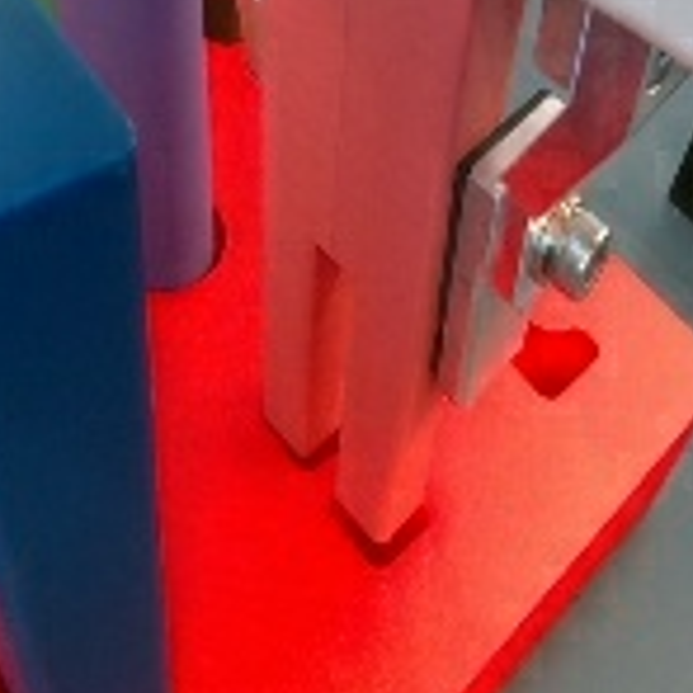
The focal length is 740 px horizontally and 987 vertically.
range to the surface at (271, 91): 12.5 centimetres
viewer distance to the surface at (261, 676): 15.0 centimetres
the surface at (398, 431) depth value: 13.9 centimetres
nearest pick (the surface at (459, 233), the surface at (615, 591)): the surface at (459, 233)
